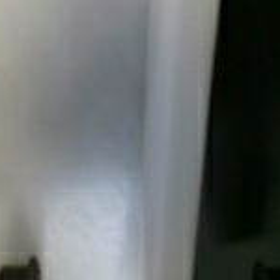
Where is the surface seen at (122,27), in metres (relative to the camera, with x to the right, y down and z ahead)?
(-0.005, -0.018, 0.083)

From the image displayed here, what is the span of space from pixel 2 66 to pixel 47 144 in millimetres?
18

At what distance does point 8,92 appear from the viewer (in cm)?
8.3

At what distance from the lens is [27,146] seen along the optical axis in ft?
0.287

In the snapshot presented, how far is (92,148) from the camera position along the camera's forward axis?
0.090 metres

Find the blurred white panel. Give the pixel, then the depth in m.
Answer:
(82, 111), 0.087 m

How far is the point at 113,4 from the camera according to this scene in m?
0.082

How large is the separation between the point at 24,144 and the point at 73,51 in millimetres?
22

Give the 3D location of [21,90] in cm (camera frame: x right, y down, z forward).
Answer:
(-3.4, -0.8, 8.4)

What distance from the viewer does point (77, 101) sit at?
0.086m

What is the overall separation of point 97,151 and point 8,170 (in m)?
0.027

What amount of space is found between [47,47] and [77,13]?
0.033 feet

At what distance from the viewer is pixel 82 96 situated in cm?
8.6

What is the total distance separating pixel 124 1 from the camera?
0.082 meters

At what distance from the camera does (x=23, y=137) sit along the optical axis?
8.7 centimetres
